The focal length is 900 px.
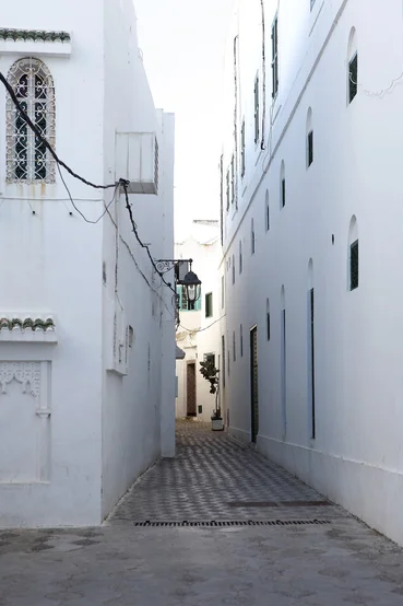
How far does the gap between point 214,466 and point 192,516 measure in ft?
19.3

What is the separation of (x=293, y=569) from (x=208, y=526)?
224cm

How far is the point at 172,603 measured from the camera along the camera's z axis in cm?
558

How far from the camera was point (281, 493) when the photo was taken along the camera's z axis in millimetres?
11276

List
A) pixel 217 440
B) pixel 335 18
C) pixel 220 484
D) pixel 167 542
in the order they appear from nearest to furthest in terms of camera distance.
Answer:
pixel 167 542, pixel 335 18, pixel 220 484, pixel 217 440

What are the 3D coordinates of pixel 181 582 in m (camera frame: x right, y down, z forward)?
(-0.13, 1.92, 6.20)

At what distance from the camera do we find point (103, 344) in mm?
8822

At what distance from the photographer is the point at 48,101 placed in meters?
8.88

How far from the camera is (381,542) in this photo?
25.2ft

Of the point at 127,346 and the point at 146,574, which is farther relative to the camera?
the point at 127,346

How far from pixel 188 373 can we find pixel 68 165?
2717 cm

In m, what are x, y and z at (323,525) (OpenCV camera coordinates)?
(1.18, 2.15, 8.73)

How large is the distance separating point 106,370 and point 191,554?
2311mm

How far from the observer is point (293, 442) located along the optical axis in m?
13.6

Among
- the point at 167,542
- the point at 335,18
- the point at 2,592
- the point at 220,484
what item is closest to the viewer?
the point at 2,592

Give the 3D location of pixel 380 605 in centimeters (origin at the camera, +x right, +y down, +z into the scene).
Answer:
(109, 184, 548)

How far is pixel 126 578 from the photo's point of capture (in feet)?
20.7

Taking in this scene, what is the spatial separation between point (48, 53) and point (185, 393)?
27.6m

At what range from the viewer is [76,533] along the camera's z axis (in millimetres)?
8201

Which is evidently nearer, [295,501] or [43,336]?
[43,336]

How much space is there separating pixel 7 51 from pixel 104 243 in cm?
205

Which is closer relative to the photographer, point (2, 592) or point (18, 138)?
point (2, 592)

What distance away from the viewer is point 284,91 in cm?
1454
